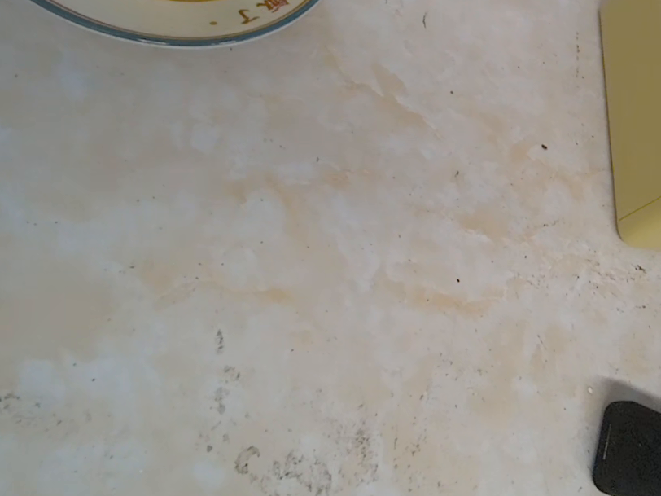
Depth of the spot at pixel (321, 277) from the viewer in centimeters? A rough figure will do. 32
please estimate depth for the spot at pixel (453, 423)
Answer in centimeters. A rough figure will do. 31
Give me the depth of the spot at pixel (355, 471). Answer in centimeters. A rough figure will do. 30
Estimate the true distance between the spot at pixel (355, 471) and the spot at pixel (369, 353). Answer in centimeters. A rough figure will do. 6
In three-dimensional space, how far apart are the spot at pixel (138, 96) and the spot at pixel (321, 277) in centimeters? A rough figure will do. 13
what depth is the spot at pixel (457, 324) at
Answer in centimeters. A rough figure will do. 32
